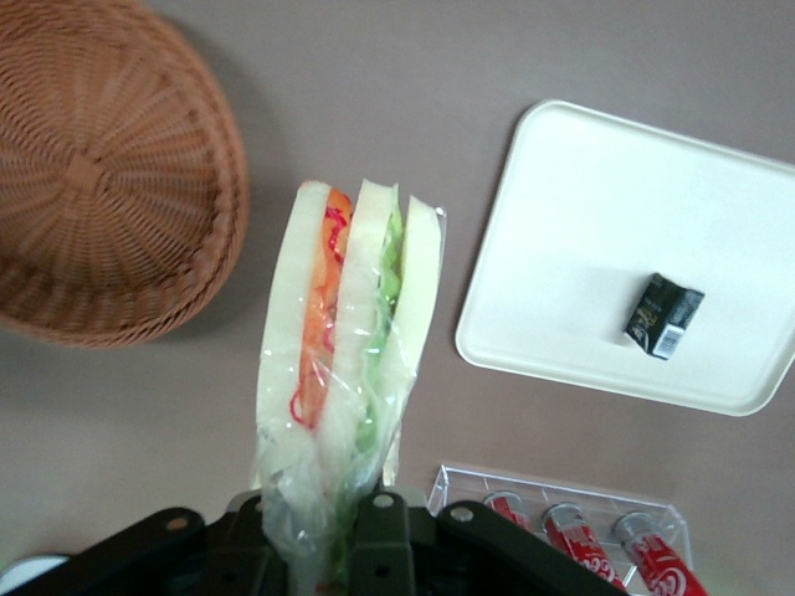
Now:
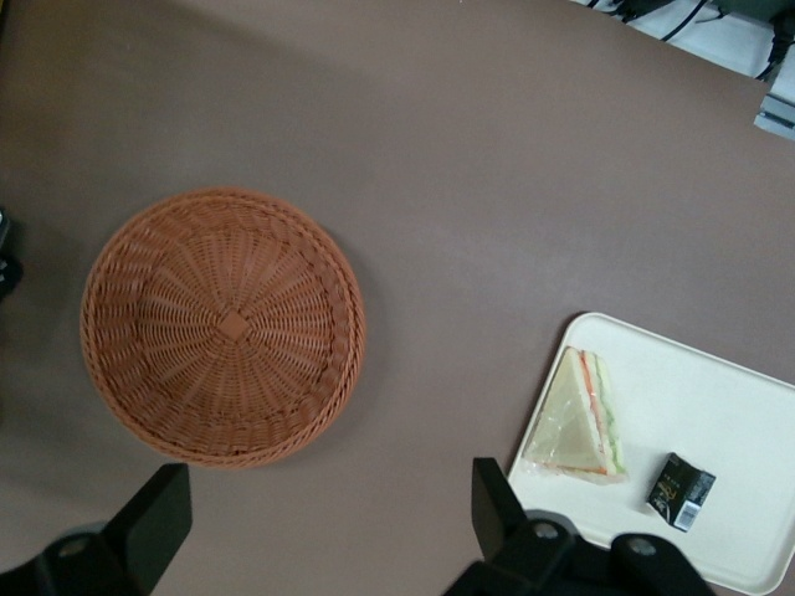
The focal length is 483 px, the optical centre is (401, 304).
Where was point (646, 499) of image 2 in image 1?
[623, 329]
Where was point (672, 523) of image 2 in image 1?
[651, 351]
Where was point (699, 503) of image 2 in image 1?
[684, 326]
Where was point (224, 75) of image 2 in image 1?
out of view
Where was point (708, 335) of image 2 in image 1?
[706, 117]
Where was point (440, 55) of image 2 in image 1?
out of view
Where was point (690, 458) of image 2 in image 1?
[675, 276]
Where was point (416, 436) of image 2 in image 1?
hidden
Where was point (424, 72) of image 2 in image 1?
out of view
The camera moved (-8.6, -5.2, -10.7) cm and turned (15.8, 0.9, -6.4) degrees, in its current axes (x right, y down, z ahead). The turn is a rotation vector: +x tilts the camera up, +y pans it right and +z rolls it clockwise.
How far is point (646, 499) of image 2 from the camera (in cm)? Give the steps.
Same point in image 1: (623, 329)
Lens distortion: small
With the camera's turn undone = (623, 329) rotated by (-15.8, -0.9, 6.4) degrees = (615, 493)
Shift in x = 615 - 646 = -31 px
Pixels from centre = 615 - 401 = 214 px
Depth = (focal length × move right - pixels from centre × move ahead) / shift = (483 × (-8.6) - 214 × (-10.7)) / (-31) = (-4153.8 - (-2289.8)) / (-31) = -1864 / (-31) = 60.1 cm
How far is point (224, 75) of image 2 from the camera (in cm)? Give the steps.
Same point in image 1: out of view, so can't triangulate
Estimated depth ≈ 53.1 cm
